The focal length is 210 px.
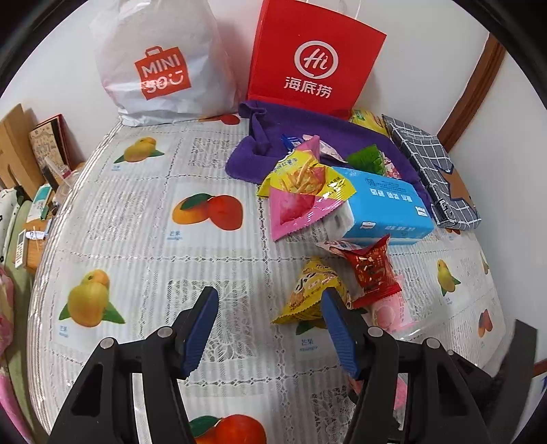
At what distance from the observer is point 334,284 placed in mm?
147

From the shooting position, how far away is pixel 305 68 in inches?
11.66

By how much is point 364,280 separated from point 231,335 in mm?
132

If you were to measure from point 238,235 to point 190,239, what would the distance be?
0.052 m

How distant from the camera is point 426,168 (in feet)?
1.111

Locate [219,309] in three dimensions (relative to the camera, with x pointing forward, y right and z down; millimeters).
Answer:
(177, -44, 65)

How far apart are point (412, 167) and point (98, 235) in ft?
1.758

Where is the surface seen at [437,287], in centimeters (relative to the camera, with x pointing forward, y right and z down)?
(23.8, 25.5, 7.6)

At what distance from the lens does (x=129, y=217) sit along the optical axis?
0.679 feet

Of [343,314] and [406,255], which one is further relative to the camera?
[406,255]

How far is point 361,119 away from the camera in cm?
40.8

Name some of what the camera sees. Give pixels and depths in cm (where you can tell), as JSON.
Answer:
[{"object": "yellow packet", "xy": [313, 294], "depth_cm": 15.3}, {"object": "purple cloth", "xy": [267, 150], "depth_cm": 30.6}, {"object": "red paper bag", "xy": [315, 58]}, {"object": "red packet", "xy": [371, 270], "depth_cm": 18.2}, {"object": "blue tissue pack", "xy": [383, 205], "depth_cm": 21.4}, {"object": "checked grey pouch", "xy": [438, 174], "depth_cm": 41.0}]

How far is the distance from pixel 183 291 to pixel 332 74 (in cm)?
43.4

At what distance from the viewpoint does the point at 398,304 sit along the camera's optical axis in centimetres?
18.2

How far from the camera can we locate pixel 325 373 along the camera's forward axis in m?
0.159

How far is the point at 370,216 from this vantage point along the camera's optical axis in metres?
0.201

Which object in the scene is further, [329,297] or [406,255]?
[406,255]

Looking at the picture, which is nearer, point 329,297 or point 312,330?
point 329,297
